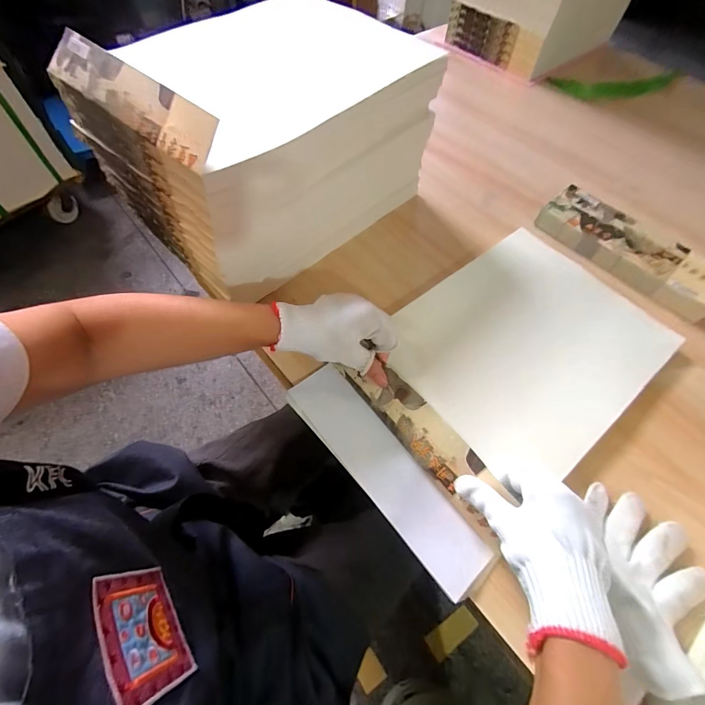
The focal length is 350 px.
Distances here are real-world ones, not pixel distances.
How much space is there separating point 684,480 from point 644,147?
2.276 ft

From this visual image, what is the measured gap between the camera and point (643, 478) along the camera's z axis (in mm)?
382

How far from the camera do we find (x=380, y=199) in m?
0.535

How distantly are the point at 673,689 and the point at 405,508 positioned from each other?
22.9 centimetres

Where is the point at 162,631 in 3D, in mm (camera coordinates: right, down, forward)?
(-141, 207, 260)

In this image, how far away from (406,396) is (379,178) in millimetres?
320

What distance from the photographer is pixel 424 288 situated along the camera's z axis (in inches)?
19.25

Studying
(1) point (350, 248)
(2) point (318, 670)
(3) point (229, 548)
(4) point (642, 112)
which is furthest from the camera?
(4) point (642, 112)

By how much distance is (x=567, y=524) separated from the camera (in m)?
0.264

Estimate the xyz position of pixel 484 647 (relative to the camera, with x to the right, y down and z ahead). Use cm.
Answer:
(36.5, 81.3, 96.5)

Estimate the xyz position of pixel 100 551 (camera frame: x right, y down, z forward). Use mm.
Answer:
(-177, 140, 245)

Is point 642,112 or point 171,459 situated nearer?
point 171,459

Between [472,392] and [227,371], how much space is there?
3.646 feet

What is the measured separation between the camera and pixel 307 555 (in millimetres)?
490

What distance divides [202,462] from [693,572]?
559mm

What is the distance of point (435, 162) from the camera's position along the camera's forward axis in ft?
2.091

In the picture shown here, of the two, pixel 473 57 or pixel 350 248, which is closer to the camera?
pixel 350 248

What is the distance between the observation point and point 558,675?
0.211 m

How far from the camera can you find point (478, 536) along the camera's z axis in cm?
34.2

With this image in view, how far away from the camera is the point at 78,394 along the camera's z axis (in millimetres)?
1255

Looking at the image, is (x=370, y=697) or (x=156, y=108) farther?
(x=370, y=697)

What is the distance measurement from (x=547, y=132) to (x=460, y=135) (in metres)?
0.183

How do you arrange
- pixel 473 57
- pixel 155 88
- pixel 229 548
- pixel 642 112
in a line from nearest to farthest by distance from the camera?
pixel 155 88 < pixel 229 548 < pixel 642 112 < pixel 473 57
